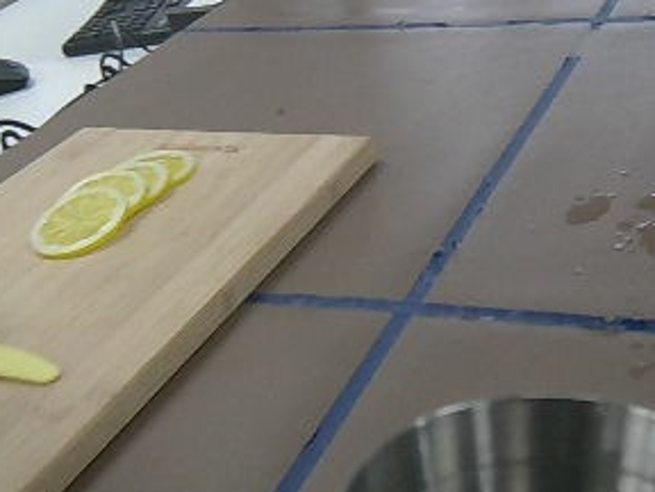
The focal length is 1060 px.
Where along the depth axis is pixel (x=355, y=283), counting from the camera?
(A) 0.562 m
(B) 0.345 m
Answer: A
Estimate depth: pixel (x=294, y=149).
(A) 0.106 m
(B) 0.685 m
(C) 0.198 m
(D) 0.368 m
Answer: B
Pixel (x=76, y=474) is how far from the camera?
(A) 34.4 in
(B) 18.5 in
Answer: B
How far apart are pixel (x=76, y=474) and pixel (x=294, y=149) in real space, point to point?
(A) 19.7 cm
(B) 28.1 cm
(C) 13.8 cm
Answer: B
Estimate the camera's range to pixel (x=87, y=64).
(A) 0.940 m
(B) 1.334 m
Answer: B
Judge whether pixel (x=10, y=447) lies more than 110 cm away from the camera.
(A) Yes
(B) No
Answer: B
